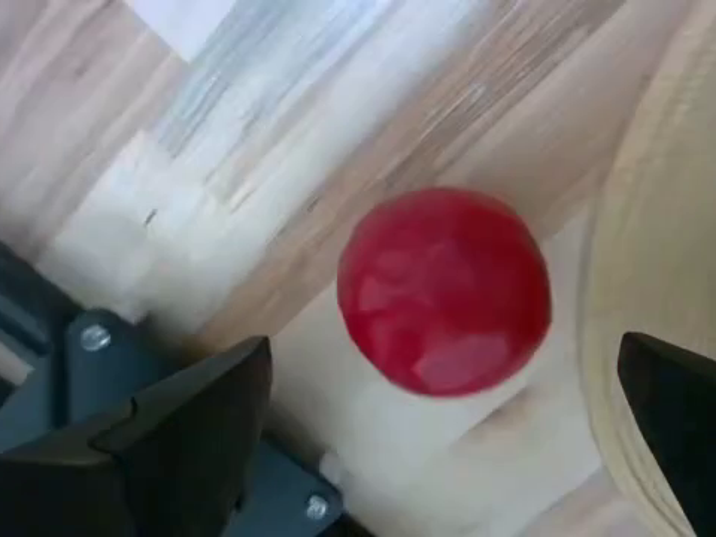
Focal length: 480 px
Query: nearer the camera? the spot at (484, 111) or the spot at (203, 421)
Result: The spot at (203, 421)
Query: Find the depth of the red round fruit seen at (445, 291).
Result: ~5.3 inches
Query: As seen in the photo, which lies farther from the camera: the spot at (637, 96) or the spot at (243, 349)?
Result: The spot at (637, 96)
